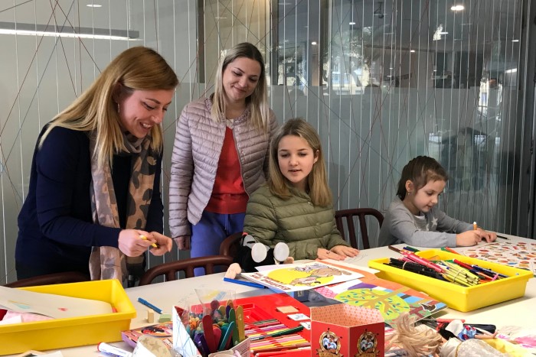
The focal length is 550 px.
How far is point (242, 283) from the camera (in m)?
1.616
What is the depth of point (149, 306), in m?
1.412
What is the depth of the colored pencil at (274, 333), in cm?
119.9
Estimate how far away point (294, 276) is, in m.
1.582
